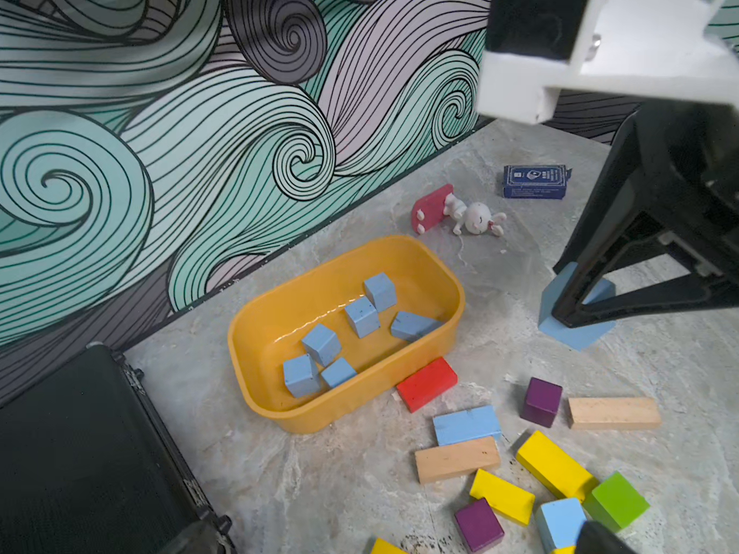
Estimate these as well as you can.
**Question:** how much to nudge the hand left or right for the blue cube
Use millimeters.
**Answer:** 127 millimetres right

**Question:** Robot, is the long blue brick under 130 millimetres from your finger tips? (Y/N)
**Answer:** N

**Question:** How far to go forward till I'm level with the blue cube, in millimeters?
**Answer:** About 122 millimetres

